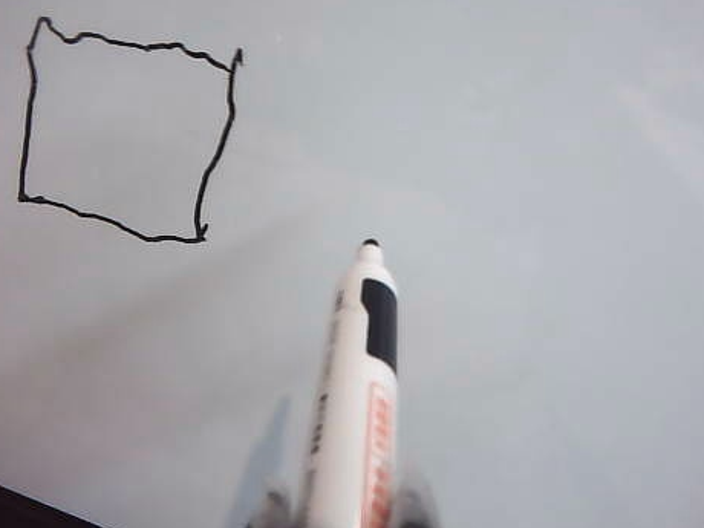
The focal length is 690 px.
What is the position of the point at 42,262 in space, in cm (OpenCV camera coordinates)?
(-14.3, -0.1, 33.7)

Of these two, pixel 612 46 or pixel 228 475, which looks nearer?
pixel 612 46

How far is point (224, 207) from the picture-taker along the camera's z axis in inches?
11.86

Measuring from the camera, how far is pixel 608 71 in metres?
0.240

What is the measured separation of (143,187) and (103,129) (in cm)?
2.9

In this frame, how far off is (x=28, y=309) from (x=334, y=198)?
16.8cm

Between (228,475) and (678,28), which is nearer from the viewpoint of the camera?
(678,28)

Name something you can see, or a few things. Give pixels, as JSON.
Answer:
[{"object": "pen", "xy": [355, 409]}]

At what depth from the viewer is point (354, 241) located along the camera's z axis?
291 millimetres

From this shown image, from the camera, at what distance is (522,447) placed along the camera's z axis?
1.016 ft

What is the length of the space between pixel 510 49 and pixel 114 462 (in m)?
0.285

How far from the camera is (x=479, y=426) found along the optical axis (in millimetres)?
311

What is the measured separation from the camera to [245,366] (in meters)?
0.330

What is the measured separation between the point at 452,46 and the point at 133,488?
0.914 feet

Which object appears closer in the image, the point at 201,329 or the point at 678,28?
the point at 678,28

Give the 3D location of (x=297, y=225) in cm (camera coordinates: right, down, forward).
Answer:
(-2.3, -1.6, 29.5)

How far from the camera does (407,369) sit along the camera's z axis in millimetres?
308

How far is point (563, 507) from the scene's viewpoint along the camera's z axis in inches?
12.49
